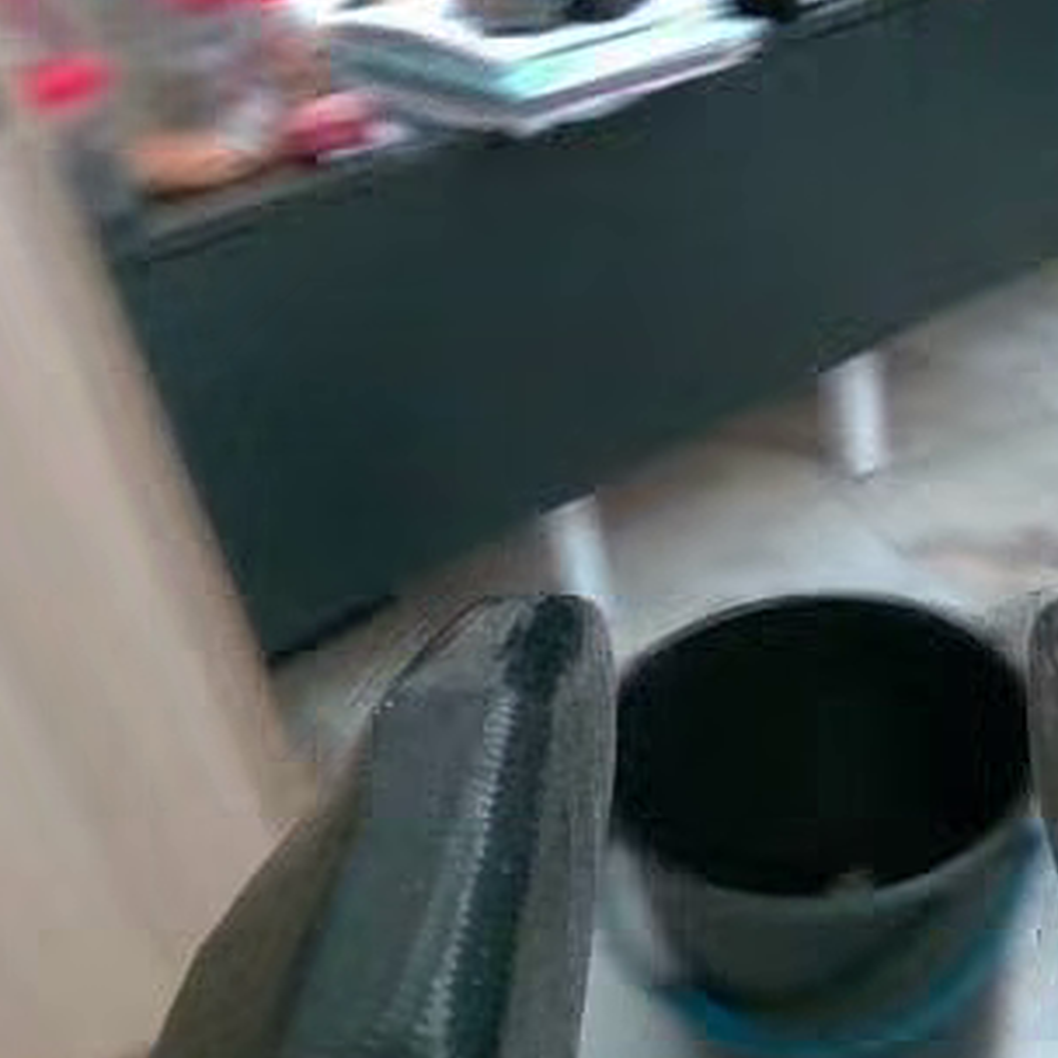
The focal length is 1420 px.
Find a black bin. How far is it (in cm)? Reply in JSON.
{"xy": [857, 958], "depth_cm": 80.3}
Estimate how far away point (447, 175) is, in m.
1.037
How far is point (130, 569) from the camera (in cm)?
83.0
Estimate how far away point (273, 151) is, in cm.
103.5
